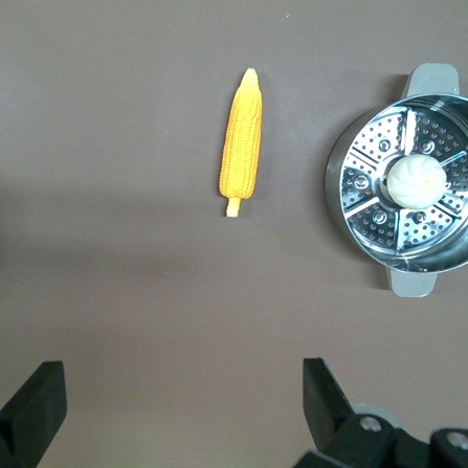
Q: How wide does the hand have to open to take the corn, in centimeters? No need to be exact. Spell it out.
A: five centimetres
